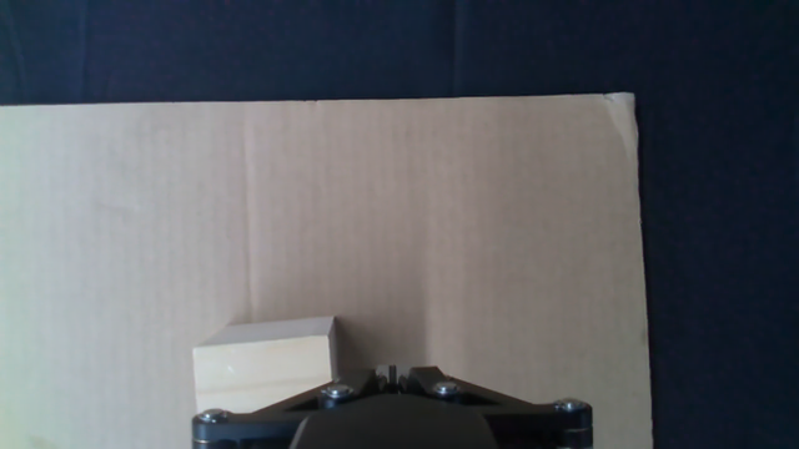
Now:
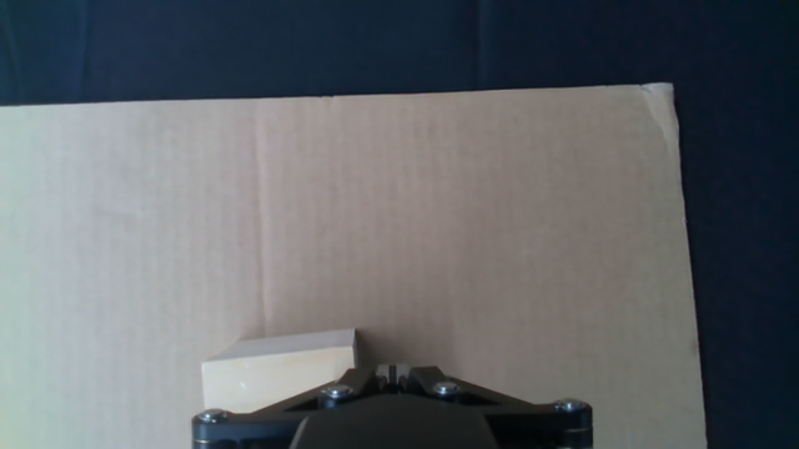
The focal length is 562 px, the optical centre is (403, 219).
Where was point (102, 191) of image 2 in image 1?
[101, 186]
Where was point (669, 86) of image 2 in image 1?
[631, 96]
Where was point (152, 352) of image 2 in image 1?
[148, 335]
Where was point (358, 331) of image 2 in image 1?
[337, 319]
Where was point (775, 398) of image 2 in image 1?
[718, 385]
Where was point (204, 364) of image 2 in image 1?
[195, 350]
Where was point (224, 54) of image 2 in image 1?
[214, 59]
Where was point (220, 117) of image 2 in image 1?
[211, 119]
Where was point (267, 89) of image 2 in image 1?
[255, 92]
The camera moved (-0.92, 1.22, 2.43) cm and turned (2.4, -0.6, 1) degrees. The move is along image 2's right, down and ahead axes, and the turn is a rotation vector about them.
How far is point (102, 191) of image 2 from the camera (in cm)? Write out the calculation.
Same point in image 1: (101, 186)
Lens distortion: small
Without the rotation = (101, 186) rotated by (-2.4, 0.6, -1) degrees = (109, 215)
Shift in y = 215 - 191 = 24 px
Pixels from centre = 215 - 219 = -4 px
Depth = (focal length · move down - pixels from centre · move ahead) / shift = (562 · 1.22 - (-4) · 2.43) / 24 = (685.64 - (-9.72)) / 24 = 695.36 / 24 = 29.0 cm
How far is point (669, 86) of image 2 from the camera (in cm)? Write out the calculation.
Same point in image 1: (631, 96)
Lens distortion: small
Without the rotation = (631, 96) rotated by (-2.4, 0.6, -1) degrees = (634, 116)
Shift in x = 634 - 669 = -35 px
Pixels from centre = 634 - 403 = 231 px
Depth = (focal length · move right - pixels from centre · move ahead) / shift = (562 · (-0.92) - 231 · 2.43) / (-35) = (-517.04 - 561.33) / (-35) = -1078.37 / (-35) = 30.8 cm
